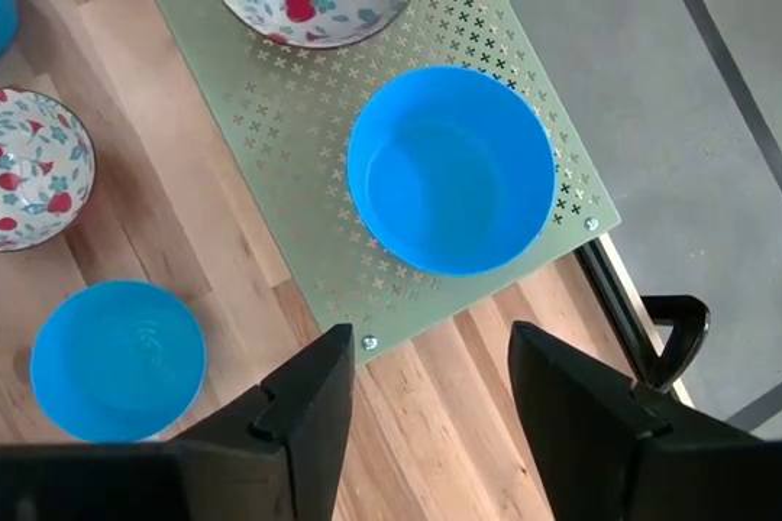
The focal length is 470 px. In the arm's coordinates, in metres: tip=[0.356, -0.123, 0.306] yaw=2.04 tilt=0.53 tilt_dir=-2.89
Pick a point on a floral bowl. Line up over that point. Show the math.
Floral bowl: at (5, 142)
Going straight down, the gripper lands at: (371, 336)
Offset right in the image ≈ -0.286 m
Offset up in the image ≈ 0.148 m
Image right, in the arm's axes = (cos(yaw), sin(yaw)) = (cos(2.04), sin(2.04)) = (-0.452, 0.892)
Image up, in the arm's axes = (-sin(yaw), cos(yaw)) = (-0.892, -0.452)
Move = offset right × image right + offset up × image up = -0.286 × (-0.452, 0.892) + 0.148 × (-0.892, -0.452) = (-0.003, -0.322) m
Target = tip + move = (0.356, -0.123) + (-0.003, -0.322) = (0.353, -0.445) m
Distance to move = √((-0.003)² + (-0.322)²) = 0.322 m
Lined up to begin with (within 0.02 m)? 0.322 ≥ 0.02, so no
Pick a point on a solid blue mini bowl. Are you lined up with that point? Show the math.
Solid blue mini bowl: at (118, 361)
Going straight down, the gripper lands at: (371, 336)
Offset right in the image ≈ -0.196 m
Offset up in the image ≈ -0.023 m
Image right, in the arm's axes = (cos(yaw), sin(yaw)) = (cos(2.04), sin(2.04)) = (-0.452, 0.892)
Image up, in the arm's axes = (-sin(yaw), cos(yaw)) = (-0.892, -0.452)
Move = offset right × image right + offset up × image up = -0.196 × (-0.452, 0.892) + (-0.023) × (-0.892, -0.452) = (0.109, -0.164) m
Target = tip + move = (0.356, -0.123) + (0.109, -0.164) = (0.465, -0.287) m
Distance to move = √(0.109² + (-0.164)²) = 0.197 m
Lined up (within 0.02 m)? 0.197 ≥ 0.02, so no
